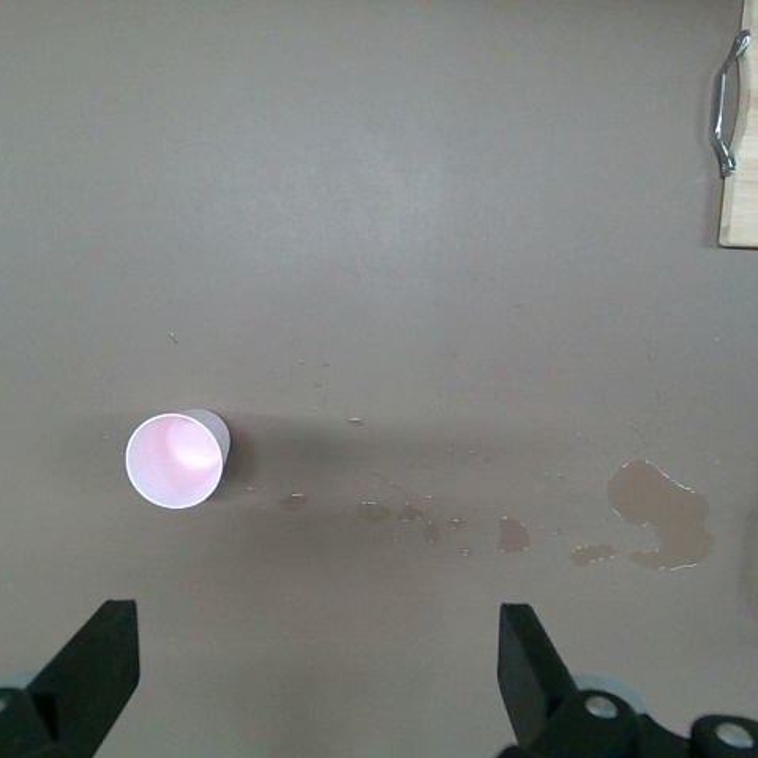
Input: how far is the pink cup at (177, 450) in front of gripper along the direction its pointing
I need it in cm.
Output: 39
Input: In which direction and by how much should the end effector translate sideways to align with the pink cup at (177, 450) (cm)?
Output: 16 to the left
